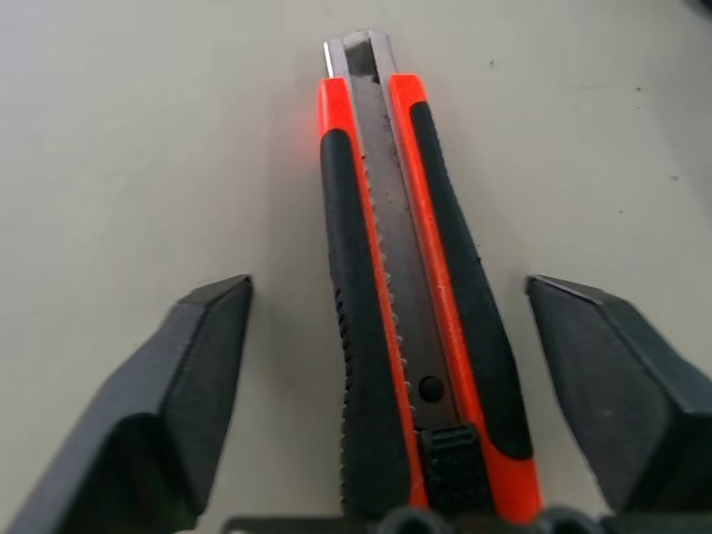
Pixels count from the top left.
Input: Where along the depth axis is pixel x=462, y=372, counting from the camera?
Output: About 9 cm.
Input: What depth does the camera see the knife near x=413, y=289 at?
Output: About 10 cm.
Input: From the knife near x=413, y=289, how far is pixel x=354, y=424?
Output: About 3 cm.
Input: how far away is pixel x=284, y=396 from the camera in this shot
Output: About 10 cm.
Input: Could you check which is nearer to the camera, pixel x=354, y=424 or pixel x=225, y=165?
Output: Pixel x=354, y=424.
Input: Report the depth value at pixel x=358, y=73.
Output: About 12 cm.
